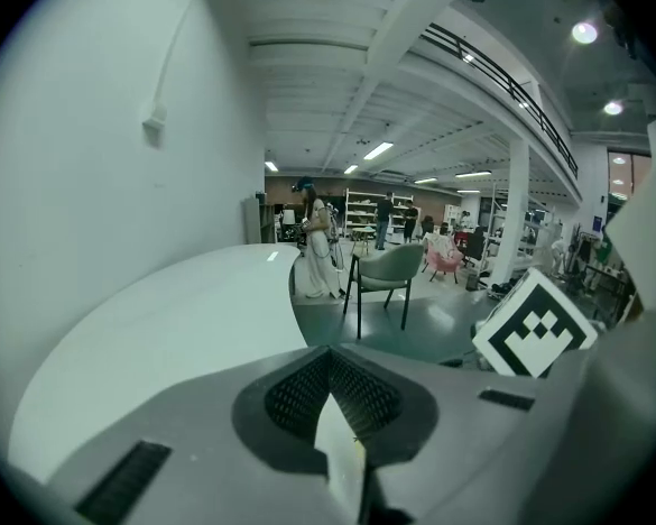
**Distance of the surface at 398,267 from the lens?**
1.0 metres

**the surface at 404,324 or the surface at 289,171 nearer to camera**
The surface at 404,324

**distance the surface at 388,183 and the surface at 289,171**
3.1 metres

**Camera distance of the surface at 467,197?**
4.5 metres

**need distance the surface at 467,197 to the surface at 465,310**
4.8 metres

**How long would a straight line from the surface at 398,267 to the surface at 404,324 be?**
0.7 metres

